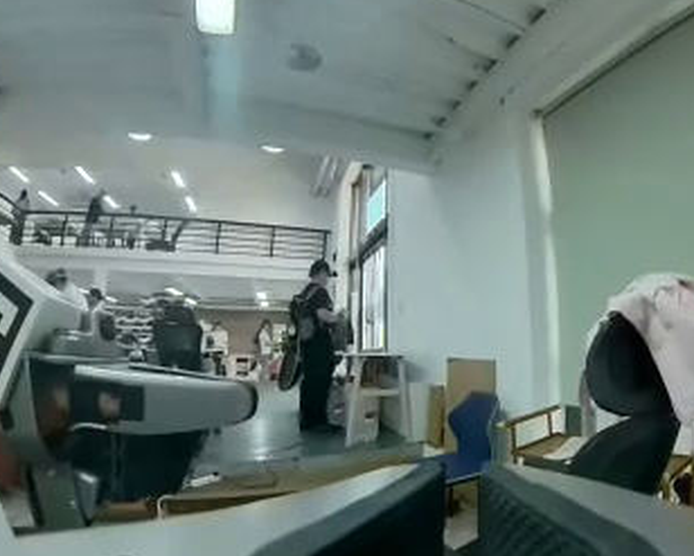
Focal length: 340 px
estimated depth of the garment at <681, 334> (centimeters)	32.2
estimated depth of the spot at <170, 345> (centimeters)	324.0
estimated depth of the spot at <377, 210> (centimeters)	594.9
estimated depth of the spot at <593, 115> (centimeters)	146.7
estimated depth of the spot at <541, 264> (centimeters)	171.2
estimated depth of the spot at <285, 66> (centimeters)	230.1
